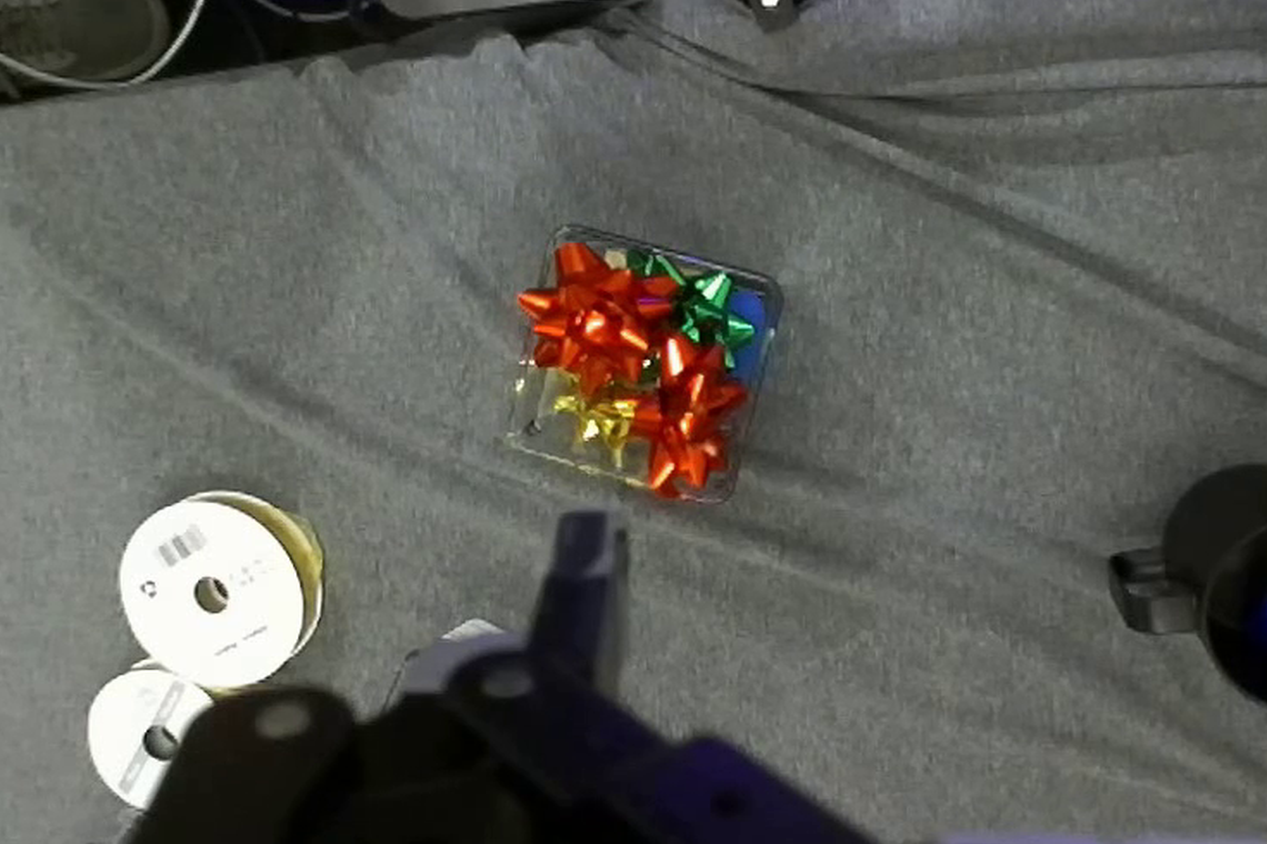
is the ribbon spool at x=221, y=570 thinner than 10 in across yes
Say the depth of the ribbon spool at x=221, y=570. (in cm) 67.7 cm, roughly.
